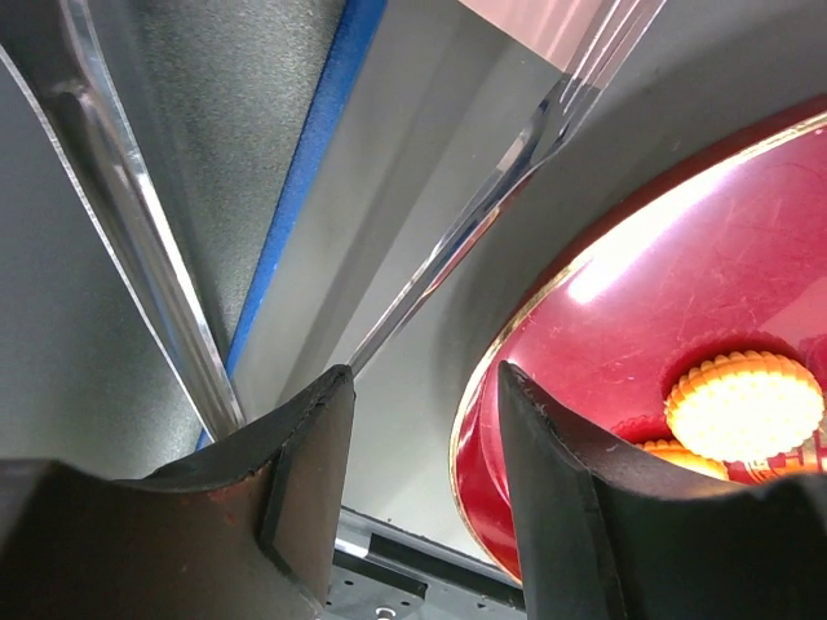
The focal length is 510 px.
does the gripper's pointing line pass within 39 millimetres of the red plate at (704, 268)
no
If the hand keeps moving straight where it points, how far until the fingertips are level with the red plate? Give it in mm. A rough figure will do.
29 millimetres
